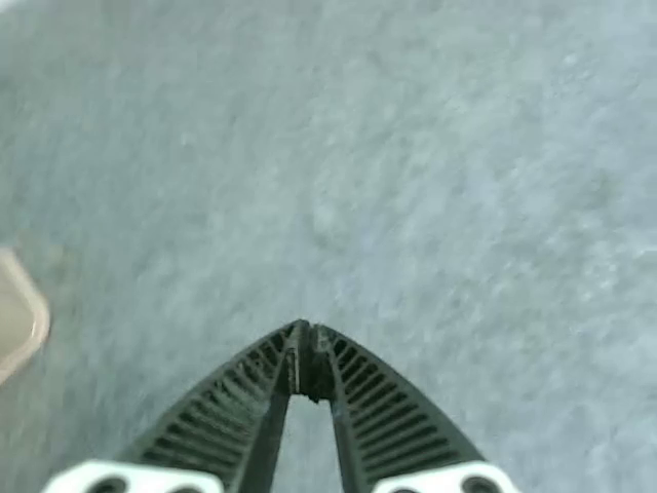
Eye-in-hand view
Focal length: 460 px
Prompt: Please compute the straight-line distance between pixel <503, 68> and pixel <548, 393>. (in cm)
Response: 16.5

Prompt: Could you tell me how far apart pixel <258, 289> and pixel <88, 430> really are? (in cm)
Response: 10.1

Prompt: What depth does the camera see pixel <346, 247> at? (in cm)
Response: 22.4

